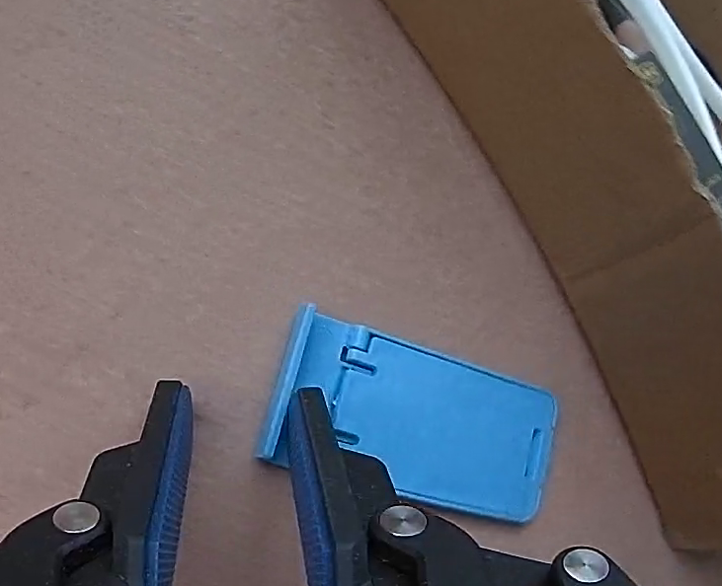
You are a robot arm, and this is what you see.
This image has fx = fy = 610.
Pixel [38, 289] sits 5.1in from the camera.
Comparing pixel [36, 56] and pixel [644, 333], the more distant object is pixel [644, 333].
In the real scene, pixel [485, 177] and pixel [36, 56] are separated by 5.6in, point to point.
Measured from the camera, pixel [419, 179] is 7.1in away.
The 3D distance between pixel [575, 367] and pixel [644, 333] comes to 1.2in.
